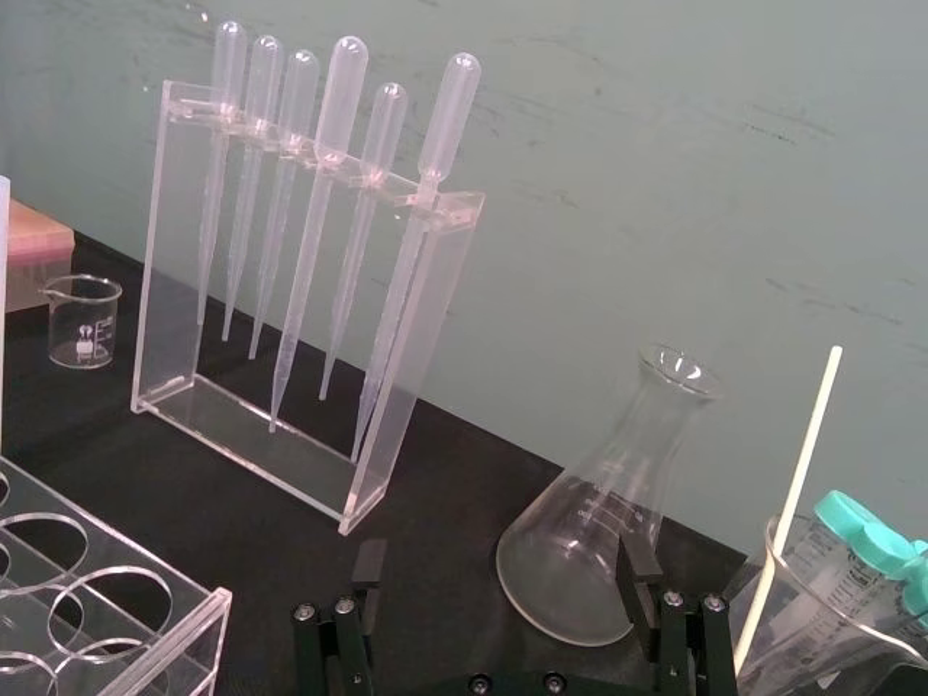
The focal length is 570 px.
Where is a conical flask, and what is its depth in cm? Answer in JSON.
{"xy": [558, 551], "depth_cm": 28.0}
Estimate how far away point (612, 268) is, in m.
0.628
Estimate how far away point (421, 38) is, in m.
0.621
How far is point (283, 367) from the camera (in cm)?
30.2
